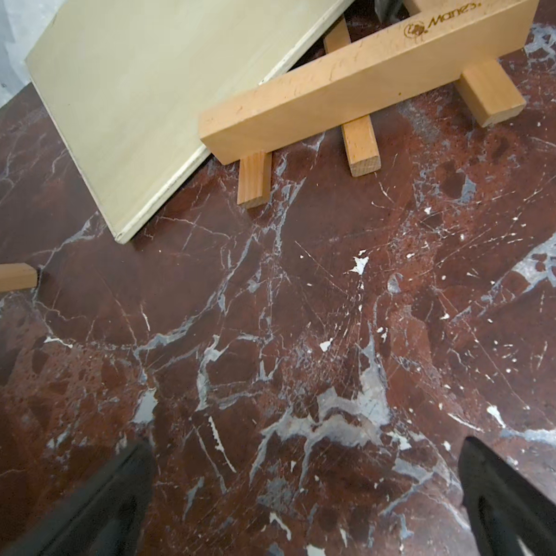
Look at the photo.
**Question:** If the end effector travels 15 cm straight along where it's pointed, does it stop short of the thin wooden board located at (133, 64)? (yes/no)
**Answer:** Yes

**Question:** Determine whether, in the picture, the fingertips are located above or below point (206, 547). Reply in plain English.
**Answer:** The fingertips appear above point (206, 547) in the picture.

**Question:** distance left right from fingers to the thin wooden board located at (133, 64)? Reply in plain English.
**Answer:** To be in line with the thin wooden board located at (133, 64), the fingertips should slide 15.1 cm to the left.

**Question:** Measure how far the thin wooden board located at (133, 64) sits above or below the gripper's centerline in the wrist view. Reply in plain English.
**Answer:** The TCP, moving up or down in the tool frame to center on the thin wooden board located at (133, 64), needs to go 12.0 cm up.

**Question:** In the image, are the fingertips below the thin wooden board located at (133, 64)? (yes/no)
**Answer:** Yes.

